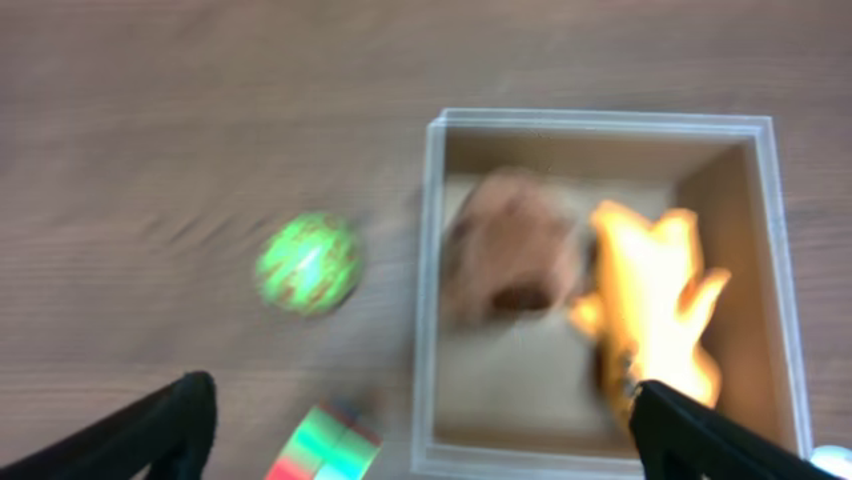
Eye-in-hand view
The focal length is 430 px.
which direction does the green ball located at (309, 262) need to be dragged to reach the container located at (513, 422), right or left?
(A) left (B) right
B
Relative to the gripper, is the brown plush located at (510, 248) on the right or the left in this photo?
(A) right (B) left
A
